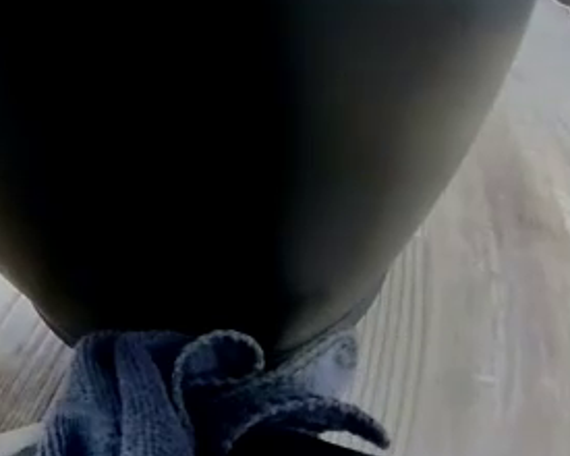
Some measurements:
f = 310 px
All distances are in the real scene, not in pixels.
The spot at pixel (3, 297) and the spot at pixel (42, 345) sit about 1.7 inches from each other.
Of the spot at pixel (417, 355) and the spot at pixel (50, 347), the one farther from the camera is the spot at pixel (417, 355).
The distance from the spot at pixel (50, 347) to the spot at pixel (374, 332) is 6.1 inches.
